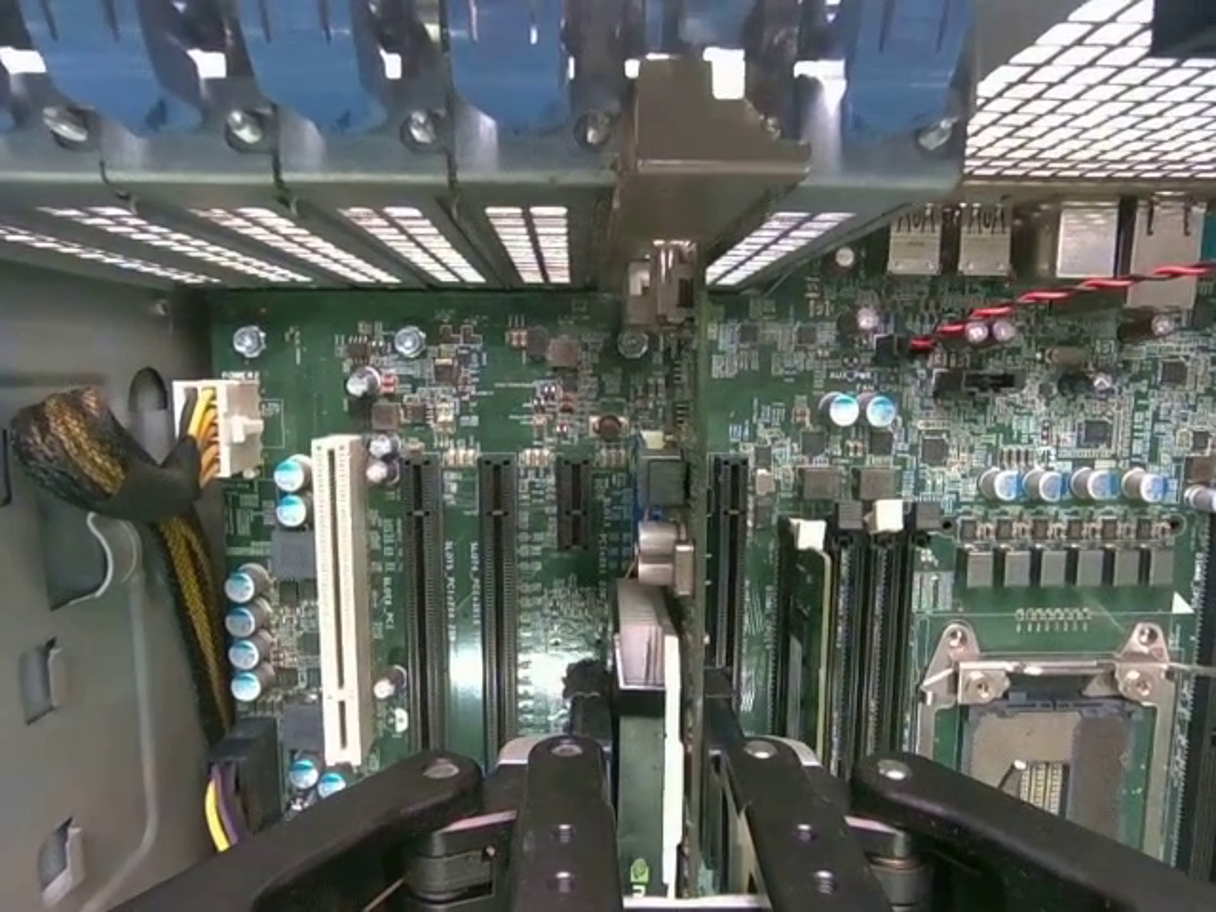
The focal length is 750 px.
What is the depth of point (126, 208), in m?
0.10
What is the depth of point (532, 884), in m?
0.07
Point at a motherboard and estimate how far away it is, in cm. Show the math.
Pixel: (947, 532)
Opposite edges: (227, 516), (1202, 567)
Span in the image = sqrt((1202 - 227)^2 + (567 - 516)^2) = 976 px
Real span ≈ 27.3 cm
Distance from the camera = focal length * real span / span in the image = 750 * 27.3 / 976 = 21.0 cm
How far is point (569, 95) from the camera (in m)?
0.09
